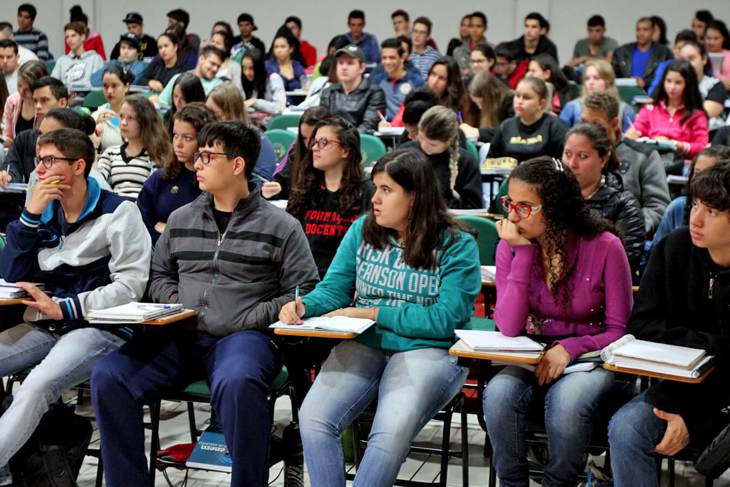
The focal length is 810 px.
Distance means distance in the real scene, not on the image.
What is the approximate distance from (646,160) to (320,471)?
2.52 metres

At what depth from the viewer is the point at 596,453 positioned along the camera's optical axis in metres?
2.40

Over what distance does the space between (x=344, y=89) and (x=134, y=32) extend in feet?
18.6

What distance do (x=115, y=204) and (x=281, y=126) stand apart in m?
3.53

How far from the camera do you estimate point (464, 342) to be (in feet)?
7.72

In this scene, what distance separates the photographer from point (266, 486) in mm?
2505

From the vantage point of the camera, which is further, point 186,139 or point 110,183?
point 110,183

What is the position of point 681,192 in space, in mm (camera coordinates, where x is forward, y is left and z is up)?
(5058, -1988, 318)

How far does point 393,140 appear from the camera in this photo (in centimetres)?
660

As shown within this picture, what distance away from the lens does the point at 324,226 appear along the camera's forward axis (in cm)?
349

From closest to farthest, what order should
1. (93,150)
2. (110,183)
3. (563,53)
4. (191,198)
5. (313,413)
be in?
1. (313,413)
2. (93,150)
3. (191,198)
4. (110,183)
5. (563,53)

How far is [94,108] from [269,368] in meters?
5.49

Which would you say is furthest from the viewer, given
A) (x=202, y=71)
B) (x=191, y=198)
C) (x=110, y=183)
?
(x=202, y=71)

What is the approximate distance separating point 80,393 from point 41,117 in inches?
94.2

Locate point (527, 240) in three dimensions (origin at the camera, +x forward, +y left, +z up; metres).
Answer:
(2.49, -0.50, 0.01)

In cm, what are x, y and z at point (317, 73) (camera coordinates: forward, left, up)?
(841, 50, 178)

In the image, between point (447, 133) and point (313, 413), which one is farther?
point (447, 133)

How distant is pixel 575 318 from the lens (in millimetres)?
2530

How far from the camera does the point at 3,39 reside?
8375mm

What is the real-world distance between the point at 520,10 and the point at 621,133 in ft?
22.3

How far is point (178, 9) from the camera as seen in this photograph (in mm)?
11588

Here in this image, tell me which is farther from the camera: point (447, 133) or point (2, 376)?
point (447, 133)

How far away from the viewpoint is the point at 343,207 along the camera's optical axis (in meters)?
3.45
